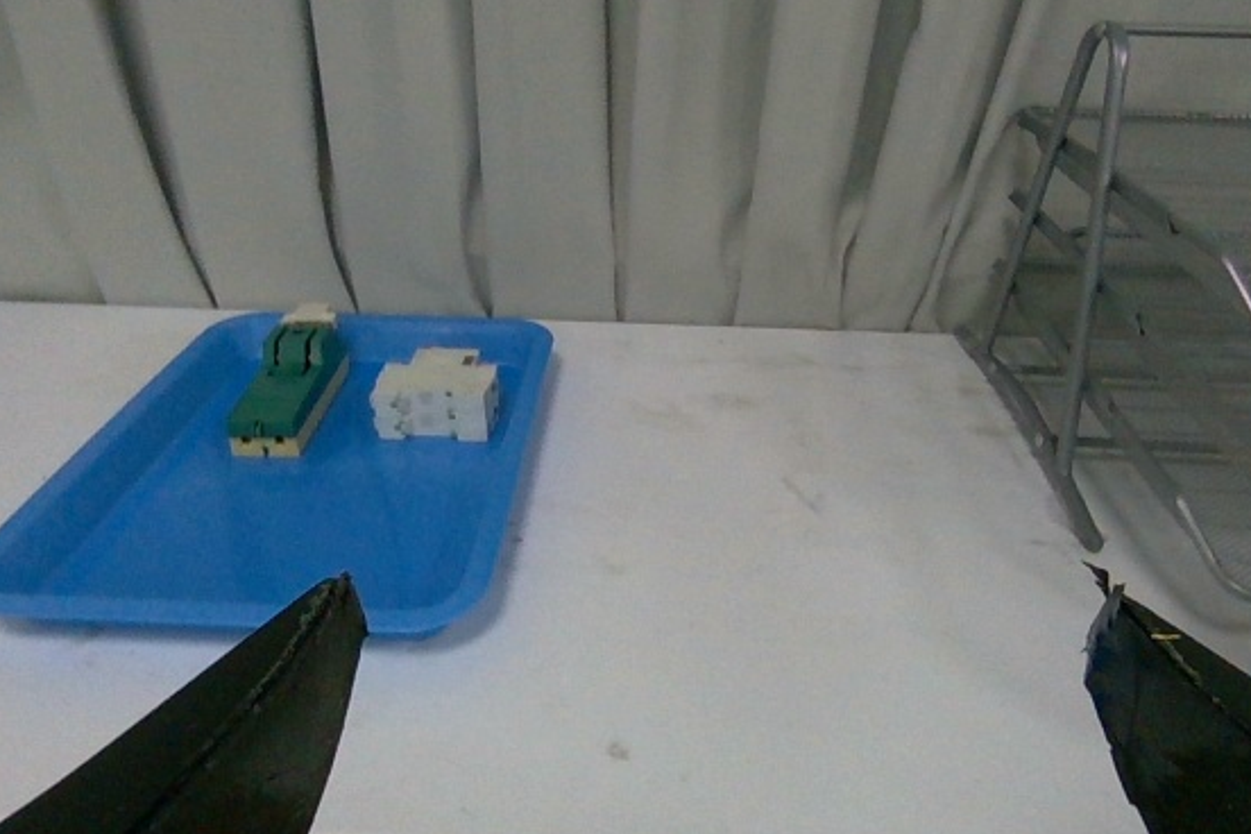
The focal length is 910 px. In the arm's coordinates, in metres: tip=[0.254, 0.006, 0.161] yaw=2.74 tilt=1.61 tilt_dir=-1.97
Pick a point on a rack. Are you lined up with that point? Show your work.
Rack: at (1213, 245)
Spot straight below the gripper: below the image
Error right in the image ~ 0.270 m
Error up in the image ~ 0.332 m
Image right, in the arm's axes = (cos(yaw), sin(yaw)) = (cos(2.74), sin(2.74)) = (-0.920, 0.391)
Image up, in the arm's axes = (-sin(yaw), cos(yaw)) = (-0.391, -0.920)
Move = error right * image right + error up * image up = 0.270 * (-0.920, 0.391) + 0.332 * (-0.391, -0.920) = (-0.378, -0.200) m
Target = tip + move = (0.254, 0.006) + (-0.378, -0.200) = (-0.124, -0.194) m
Distance to move = sqrt((-0.378)**2 + (-0.200)**2) = 0.428 m
Lined up (within 0.02 m)? 0.428 >= 0.02, so no
